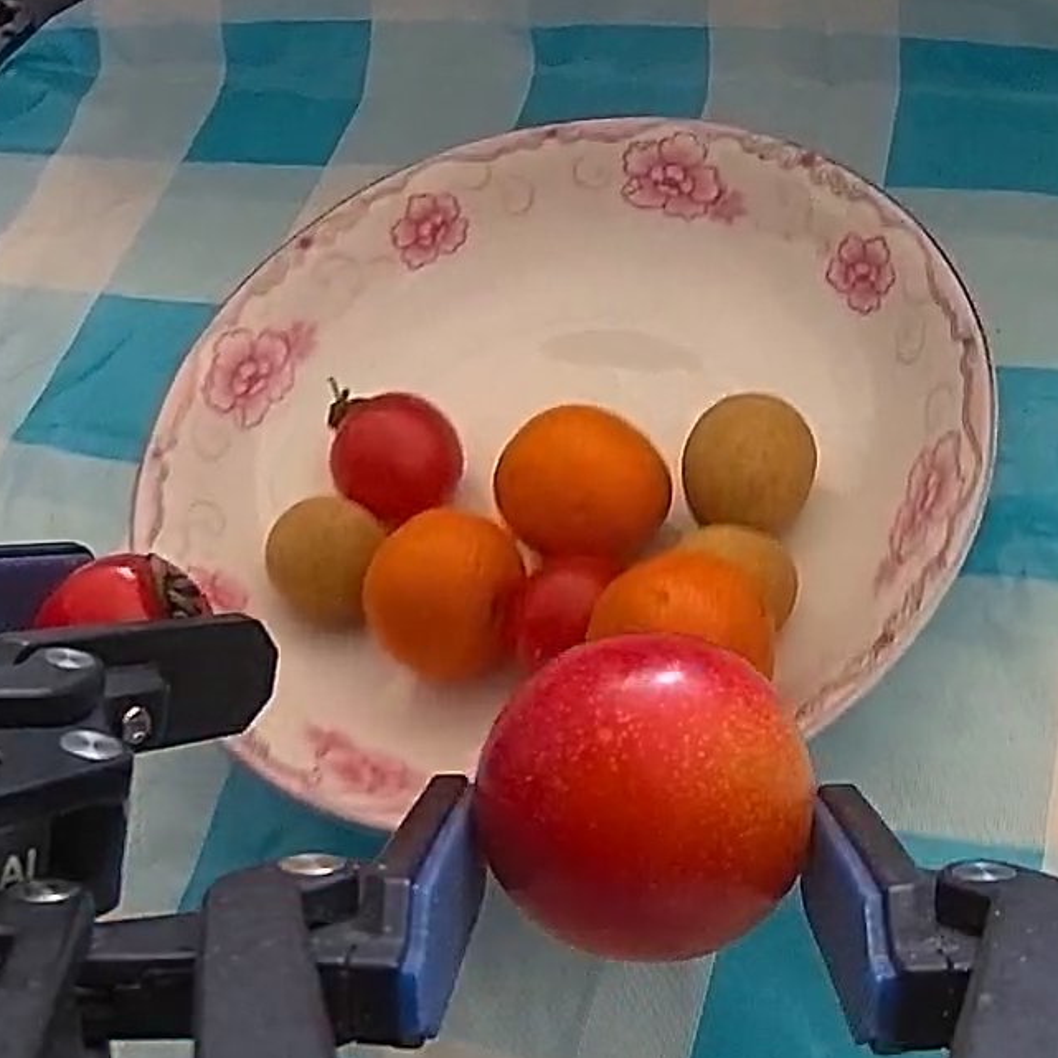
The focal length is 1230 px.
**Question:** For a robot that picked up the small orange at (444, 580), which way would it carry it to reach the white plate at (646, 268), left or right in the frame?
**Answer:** right

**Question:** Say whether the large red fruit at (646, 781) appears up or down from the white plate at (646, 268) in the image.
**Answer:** down

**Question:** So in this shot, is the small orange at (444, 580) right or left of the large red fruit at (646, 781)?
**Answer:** left

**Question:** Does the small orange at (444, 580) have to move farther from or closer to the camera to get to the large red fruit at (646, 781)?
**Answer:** closer

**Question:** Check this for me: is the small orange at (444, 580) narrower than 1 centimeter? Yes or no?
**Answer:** no

